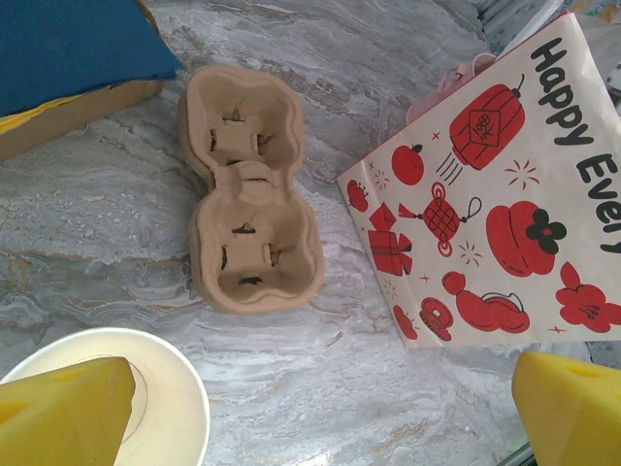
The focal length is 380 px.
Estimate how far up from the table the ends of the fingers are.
approximately 25.3 centimetres
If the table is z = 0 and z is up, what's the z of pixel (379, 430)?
approximately 0.0 centimetres
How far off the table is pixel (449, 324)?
approximately 8.2 centimetres
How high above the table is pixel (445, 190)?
approximately 13.6 centimetres
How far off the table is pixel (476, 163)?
approximately 17.3 centimetres
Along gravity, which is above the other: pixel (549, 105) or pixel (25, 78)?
pixel (549, 105)
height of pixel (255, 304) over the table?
approximately 6.4 centimetres
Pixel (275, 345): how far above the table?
approximately 0.0 centimetres
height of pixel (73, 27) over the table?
approximately 6.3 centimetres
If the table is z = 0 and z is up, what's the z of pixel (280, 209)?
approximately 4.7 centimetres
